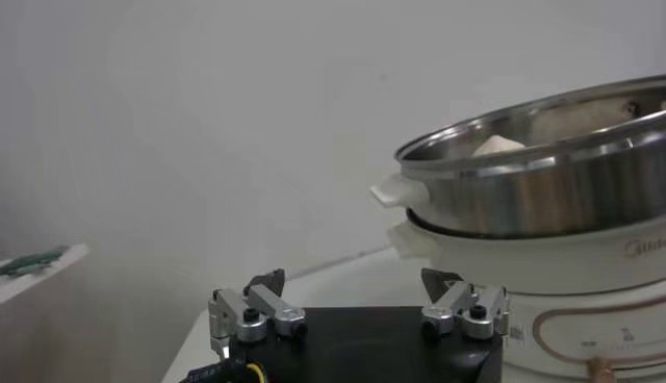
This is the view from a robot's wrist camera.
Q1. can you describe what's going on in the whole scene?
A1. a black and silver gripper sticks up from the bottom of the view, in front of a white surface and a plain pale wall. on the right, a shiny steel pot or steamer tier with a white handle sits on a white appliance, with something pale inside it. at the left edge there's a dark green item on a white ledge.

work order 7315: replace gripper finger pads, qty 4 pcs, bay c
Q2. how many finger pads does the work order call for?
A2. it calls for 4 pcs.

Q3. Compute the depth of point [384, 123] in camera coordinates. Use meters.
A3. 0.650 m.

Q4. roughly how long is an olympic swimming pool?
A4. 50 metres

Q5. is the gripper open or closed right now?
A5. it's open, with the two fingers spread well apart.

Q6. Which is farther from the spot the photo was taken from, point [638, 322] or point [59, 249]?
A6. Point [59, 249].

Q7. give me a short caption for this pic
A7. robot gripper beside a tilted steel pot on a white cooker

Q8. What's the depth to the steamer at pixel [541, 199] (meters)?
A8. 0.255 m.

